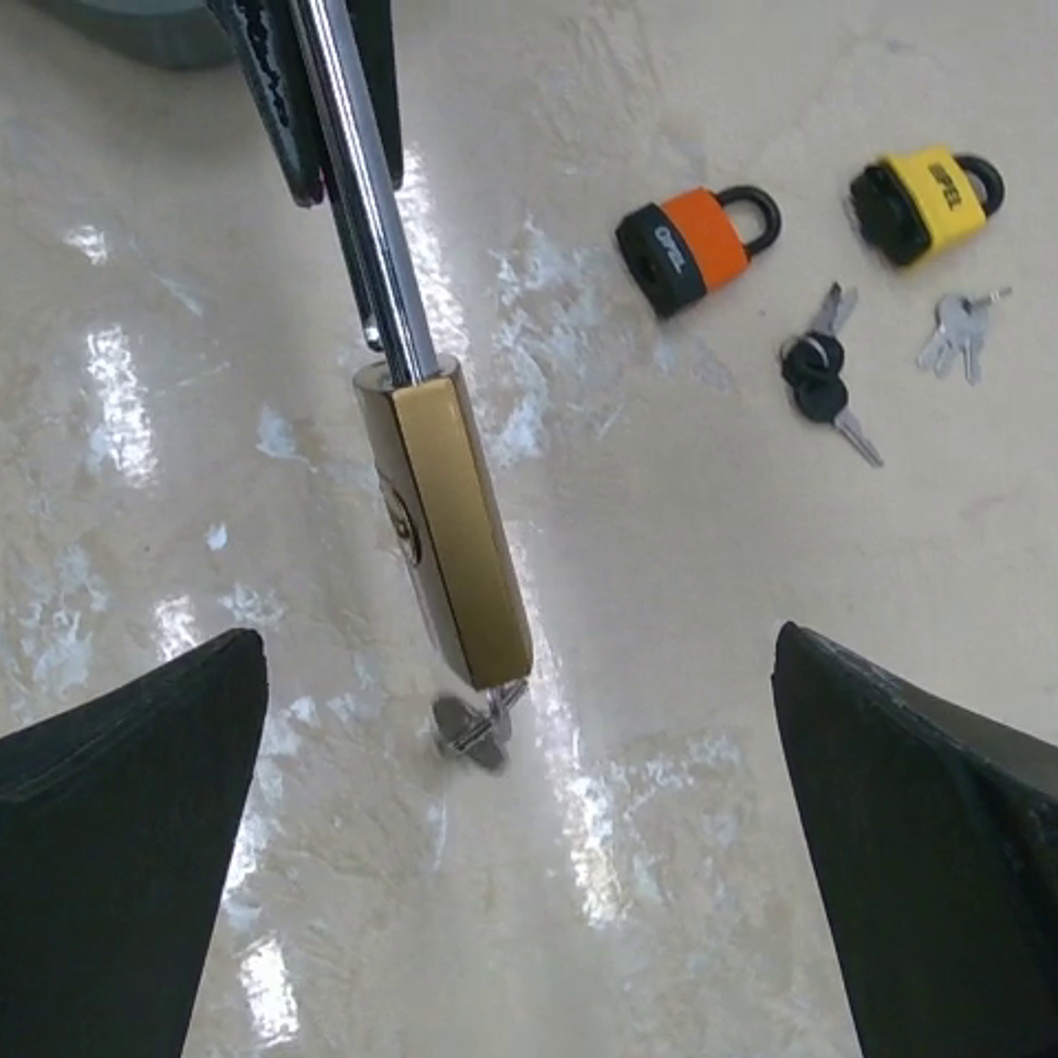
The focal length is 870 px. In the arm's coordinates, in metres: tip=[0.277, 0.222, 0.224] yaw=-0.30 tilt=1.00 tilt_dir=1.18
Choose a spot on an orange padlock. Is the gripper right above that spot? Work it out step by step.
Orange padlock: pixel (682, 247)
Spot straight below the gripper: (518, 646)
Error right in the image: about 0.094 m
Error up in the image: about 0.165 m
Image right, in the arm's axes = (cos(yaw), sin(yaw)) = (cos(-0.30), sin(-0.30)) = (0.955, -0.296)
Image up, in the arm's axes = (-sin(yaw), cos(yaw)) = (0.296, 0.955)
Move = error right * image right + error up * image up = 0.094 * (0.955, -0.296) + 0.165 * (0.296, 0.955) = (0.139, 0.130) m
New position = tip + move = (0.277, 0.222) + (0.139, 0.130) = (0.416, 0.352) m
Distance to move = sqrt(0.139^2 + 0.130^2) = 0.190 m
Lined up (within 0.02 m)? 0.190 >= 0.02, so no
